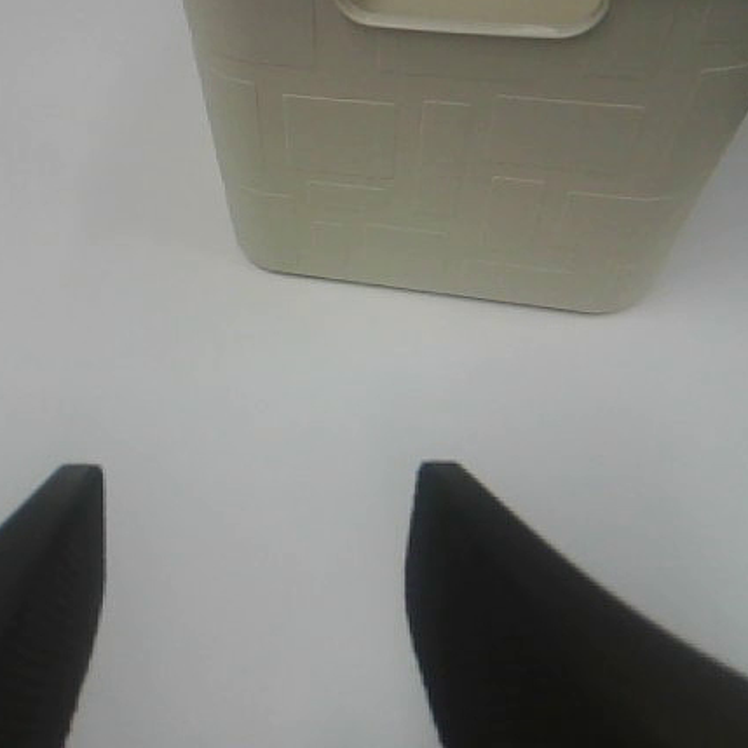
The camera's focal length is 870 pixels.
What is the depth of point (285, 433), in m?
0.412
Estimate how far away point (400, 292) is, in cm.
46.6
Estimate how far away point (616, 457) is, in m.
0.392
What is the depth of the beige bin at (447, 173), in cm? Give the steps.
Real size ~ 21.6 cm
Edge pixels: (206, 112), (747, 112)
Size in the image = 747 - 206 = 541 px
Distance from the camera = focal length * real size / size in the image = 870 * 21.6 / 541 = 34.7 cm
